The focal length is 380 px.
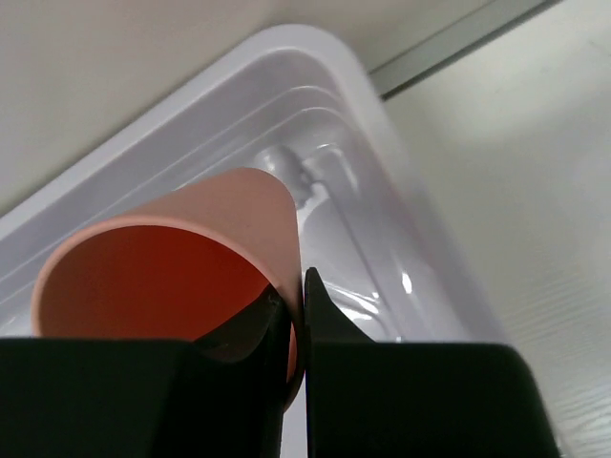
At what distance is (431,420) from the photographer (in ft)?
0.10

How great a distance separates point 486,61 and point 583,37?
63mm

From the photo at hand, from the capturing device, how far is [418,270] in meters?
0.28

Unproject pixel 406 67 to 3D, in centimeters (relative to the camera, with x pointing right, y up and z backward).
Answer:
(7.4, 12.7, -29.7)

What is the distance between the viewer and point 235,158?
30.8 centimetres

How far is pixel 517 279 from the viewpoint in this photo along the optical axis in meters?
0.27

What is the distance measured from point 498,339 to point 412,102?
0.19 metres

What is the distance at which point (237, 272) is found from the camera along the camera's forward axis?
0.658 ft

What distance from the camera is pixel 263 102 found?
25.6 centimetres

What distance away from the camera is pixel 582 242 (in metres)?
0.26

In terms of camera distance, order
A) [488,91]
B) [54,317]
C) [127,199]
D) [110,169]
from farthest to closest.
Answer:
[127,199] > [488,91] > [110,169] > [54,317]

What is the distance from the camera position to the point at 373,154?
19.6 cm

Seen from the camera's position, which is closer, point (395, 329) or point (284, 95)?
point (284, 95)

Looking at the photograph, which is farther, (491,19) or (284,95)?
(491,19)

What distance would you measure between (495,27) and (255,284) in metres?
0.26

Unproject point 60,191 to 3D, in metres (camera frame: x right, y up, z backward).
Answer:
(-0.177, 0.024, -0.259)

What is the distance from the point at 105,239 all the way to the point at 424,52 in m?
0.27

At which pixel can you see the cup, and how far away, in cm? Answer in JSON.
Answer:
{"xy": [173, 259], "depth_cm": 17.6}
